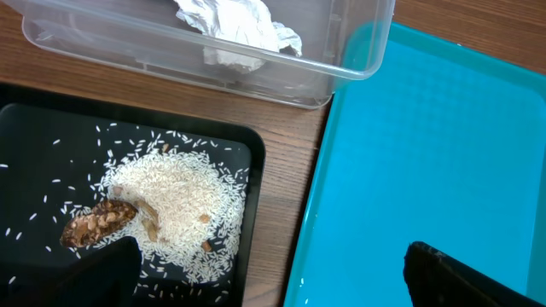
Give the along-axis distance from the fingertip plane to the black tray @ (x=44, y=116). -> about 18.6 cm
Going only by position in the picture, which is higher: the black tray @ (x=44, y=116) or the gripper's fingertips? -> the black tray @ (x=44, y=116)
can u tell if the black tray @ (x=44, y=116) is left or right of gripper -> left
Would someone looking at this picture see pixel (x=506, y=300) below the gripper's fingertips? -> yes
